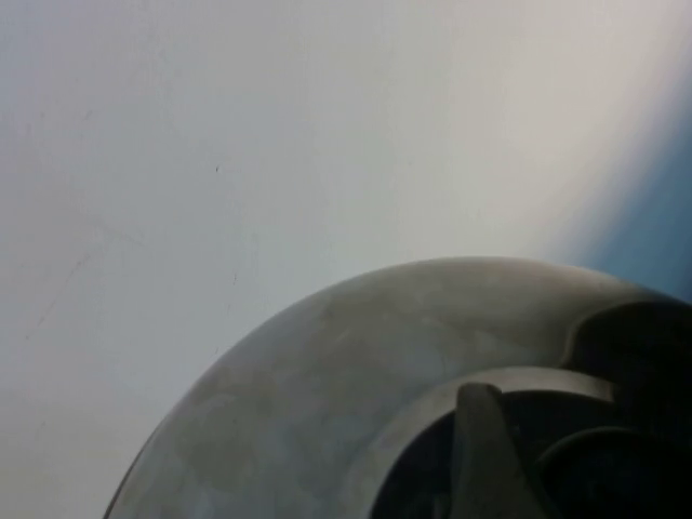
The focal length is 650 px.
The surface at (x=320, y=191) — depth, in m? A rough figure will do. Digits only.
0.42
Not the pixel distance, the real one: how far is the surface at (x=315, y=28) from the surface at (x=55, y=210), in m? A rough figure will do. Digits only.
0.17
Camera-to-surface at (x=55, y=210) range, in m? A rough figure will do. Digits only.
0.36
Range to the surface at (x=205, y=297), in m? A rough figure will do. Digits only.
0.42
